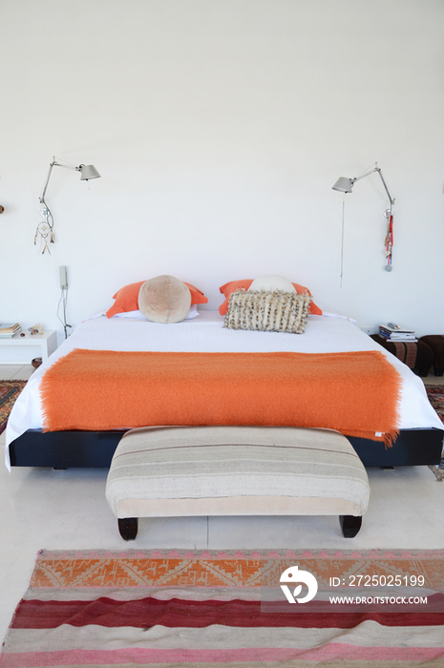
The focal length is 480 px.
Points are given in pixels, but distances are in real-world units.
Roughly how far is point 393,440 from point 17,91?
362 cm

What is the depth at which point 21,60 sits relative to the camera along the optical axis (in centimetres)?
364

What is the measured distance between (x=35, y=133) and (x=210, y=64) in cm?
144

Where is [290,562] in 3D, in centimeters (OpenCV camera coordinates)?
(25, 82, 172)

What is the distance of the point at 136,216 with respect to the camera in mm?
3848

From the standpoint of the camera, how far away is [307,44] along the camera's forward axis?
12.0ft

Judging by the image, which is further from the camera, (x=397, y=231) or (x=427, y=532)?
(x=397, y=231)

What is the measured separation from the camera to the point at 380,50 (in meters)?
3.69

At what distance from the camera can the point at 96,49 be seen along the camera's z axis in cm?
365

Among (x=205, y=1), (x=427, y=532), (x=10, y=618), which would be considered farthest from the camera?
(x=205, y=1)

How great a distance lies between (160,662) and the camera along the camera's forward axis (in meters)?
1.32

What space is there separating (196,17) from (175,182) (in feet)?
3.95

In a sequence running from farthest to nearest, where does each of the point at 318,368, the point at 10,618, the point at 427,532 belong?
1. the point at 318,368
2. the point at 427,532
3. the point at 10,618

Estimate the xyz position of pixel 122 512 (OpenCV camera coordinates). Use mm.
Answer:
(-354, 638, 1722)

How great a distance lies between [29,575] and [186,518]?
2.03ft

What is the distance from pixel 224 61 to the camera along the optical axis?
3664mm

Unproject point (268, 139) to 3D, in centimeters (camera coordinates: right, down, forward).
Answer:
(37, -152, 378)

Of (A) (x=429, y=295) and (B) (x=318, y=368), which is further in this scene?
(A) (x=429, y=295)

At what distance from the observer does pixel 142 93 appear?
12.2ft

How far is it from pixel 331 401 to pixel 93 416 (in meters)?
1.06

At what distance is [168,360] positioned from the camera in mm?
2434

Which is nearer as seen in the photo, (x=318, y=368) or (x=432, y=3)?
(x=318, y=368)

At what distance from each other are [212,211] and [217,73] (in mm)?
1025
